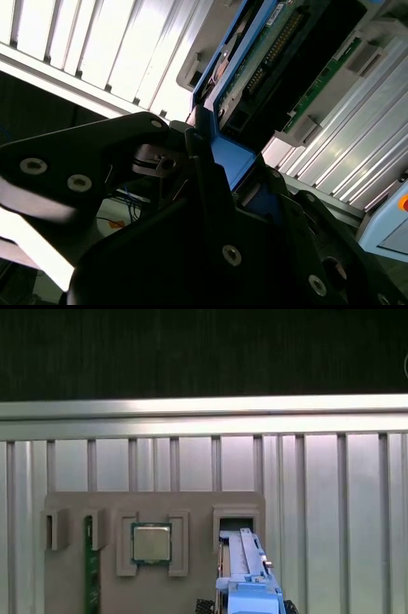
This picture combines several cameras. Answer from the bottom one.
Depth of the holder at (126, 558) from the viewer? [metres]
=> 0.337 m.
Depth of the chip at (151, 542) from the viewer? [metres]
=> 0.332 m.
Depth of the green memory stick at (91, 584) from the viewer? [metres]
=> 0.331 m.
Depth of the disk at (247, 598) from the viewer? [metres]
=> 0.131 m.
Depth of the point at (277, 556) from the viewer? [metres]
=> 0.346 m.
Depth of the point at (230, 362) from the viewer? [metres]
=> 1.159 m.
